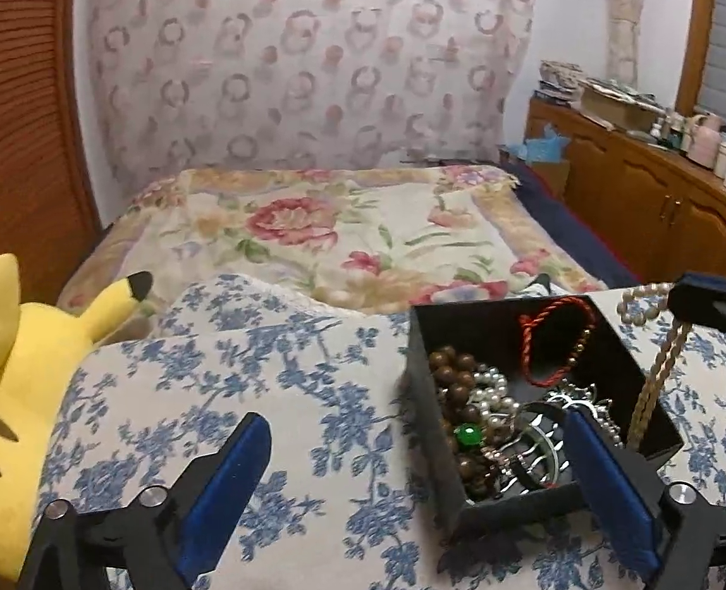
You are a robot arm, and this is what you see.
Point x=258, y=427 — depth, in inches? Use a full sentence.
Looking through the camera, point x=258, y=427 is about 4.3 in away.
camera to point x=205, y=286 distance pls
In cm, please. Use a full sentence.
The z-distance from the camera to point x=205, y=286 is 67.2 cm.
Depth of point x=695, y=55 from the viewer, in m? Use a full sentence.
The distance from the camera to point x=695, y=55 is 1.062 m.
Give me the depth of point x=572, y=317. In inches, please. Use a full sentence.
The camera sees point x=572, y=317 at a depth of 9.4 in.
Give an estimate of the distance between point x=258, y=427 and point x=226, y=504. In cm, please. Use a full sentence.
A string stretched from point x=258, y=427 to point x=226, y=504 would measure 2.9 cm.
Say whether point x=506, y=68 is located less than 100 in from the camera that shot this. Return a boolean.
True
